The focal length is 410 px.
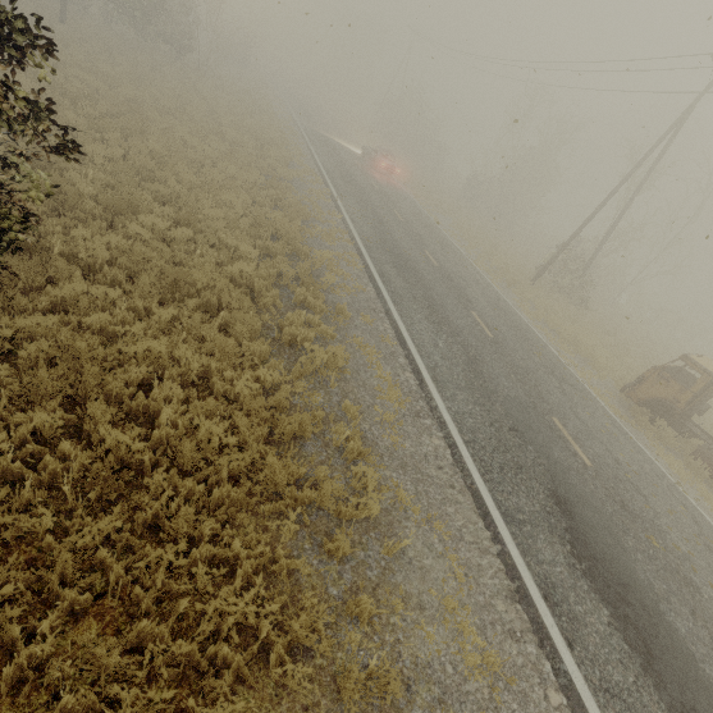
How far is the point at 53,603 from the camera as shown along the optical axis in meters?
4.04

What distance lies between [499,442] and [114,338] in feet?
24.7

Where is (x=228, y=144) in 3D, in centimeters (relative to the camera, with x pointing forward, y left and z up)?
(1779, 558, 934)

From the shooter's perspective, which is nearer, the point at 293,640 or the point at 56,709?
the point at 56,709

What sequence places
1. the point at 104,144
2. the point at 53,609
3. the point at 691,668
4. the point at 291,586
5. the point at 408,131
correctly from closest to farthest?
1. the point at 53,609
2. the point at 291,586
3. the point at 691,668
4. the point at 104,144
5. the point at 408,131

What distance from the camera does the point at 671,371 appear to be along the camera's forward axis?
586 inches

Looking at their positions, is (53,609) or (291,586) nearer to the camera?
(53,609)

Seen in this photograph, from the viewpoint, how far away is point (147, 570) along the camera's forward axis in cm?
439

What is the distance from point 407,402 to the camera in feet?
28.6

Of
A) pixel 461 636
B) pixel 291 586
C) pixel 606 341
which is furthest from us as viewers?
pixel 606 341

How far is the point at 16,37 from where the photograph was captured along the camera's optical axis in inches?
150

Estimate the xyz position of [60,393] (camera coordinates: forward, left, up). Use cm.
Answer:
(535, 376, -46)

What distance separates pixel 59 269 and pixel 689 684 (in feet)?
38.3

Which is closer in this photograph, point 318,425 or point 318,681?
point 318,681

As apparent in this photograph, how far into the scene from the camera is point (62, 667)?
11.9 ft

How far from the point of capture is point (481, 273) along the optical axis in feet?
64.6

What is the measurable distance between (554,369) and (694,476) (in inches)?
195

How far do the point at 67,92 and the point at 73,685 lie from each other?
16.9 m

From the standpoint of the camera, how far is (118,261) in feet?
26.3

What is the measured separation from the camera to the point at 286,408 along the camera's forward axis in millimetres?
6846
